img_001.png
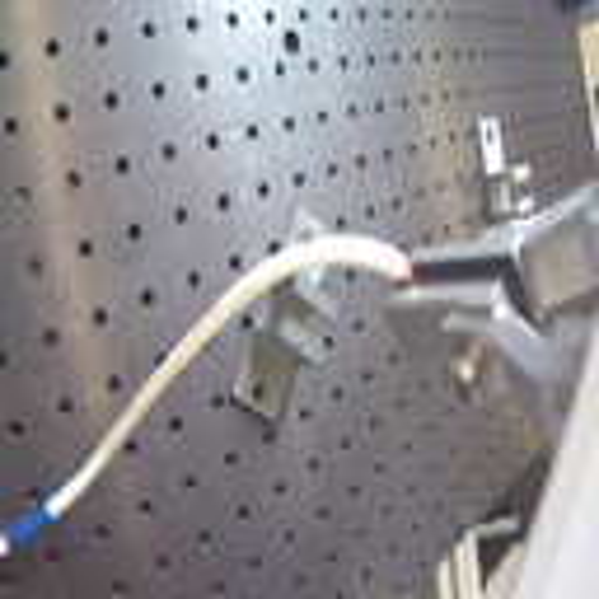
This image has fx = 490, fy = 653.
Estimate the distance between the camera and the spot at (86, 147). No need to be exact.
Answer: 21 centimetres
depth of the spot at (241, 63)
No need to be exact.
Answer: 26 centimetres
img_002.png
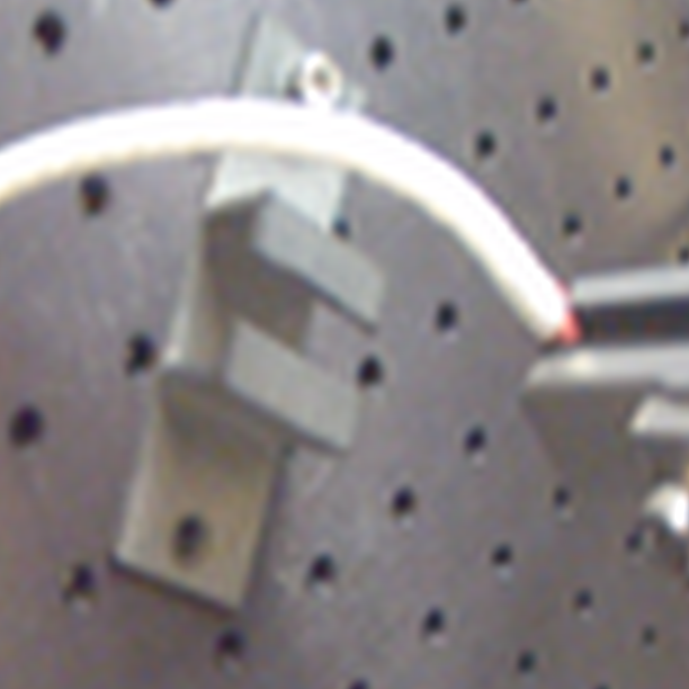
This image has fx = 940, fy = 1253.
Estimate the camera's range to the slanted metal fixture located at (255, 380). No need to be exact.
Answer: 16 centimetres
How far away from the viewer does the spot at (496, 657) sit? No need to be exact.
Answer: 23 centimetres
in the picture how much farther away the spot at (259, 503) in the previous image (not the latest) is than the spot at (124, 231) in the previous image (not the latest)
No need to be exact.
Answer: 4 centimetres
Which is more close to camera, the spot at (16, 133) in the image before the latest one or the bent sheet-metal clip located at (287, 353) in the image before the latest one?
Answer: The spot at (16, 133) in the image before the latest one
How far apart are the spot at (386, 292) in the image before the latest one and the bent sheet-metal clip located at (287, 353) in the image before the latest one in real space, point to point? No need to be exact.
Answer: 9 centimetres
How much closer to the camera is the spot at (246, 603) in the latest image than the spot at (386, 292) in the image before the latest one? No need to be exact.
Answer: 13 centimetres
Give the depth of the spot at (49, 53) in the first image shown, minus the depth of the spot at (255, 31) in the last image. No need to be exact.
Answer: 3 centimetres
